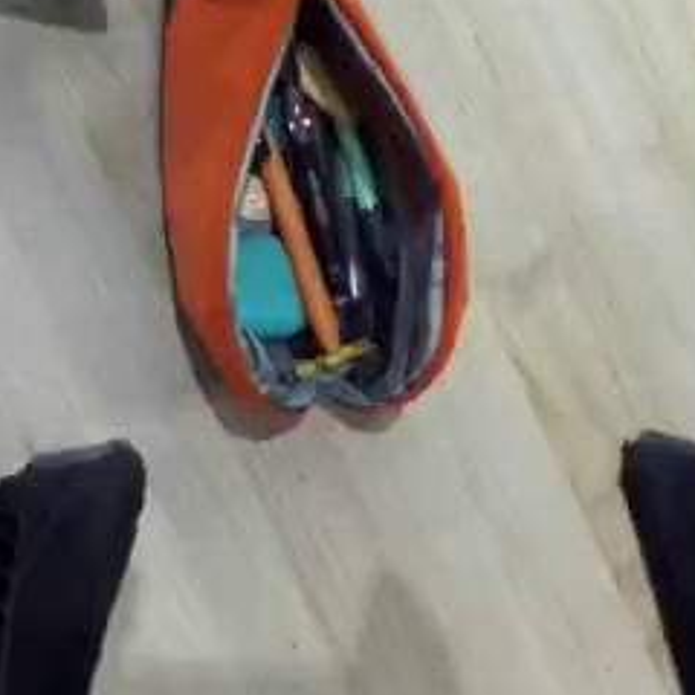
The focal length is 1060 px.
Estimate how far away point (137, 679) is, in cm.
42.9
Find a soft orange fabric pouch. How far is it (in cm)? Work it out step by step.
Pixel: (305, 175)
Edge pixels: (160, 170), (433, 140)
Size in the image = √((433 - 160)² + (170 - 140)²) = 275 px
Real size ≈ 10.9 cm
Distance = focal length × real size / size in the image = 1060 × 10.9 / 275 = 42.0 cm
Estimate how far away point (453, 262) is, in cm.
39.4
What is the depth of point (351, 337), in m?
0.45
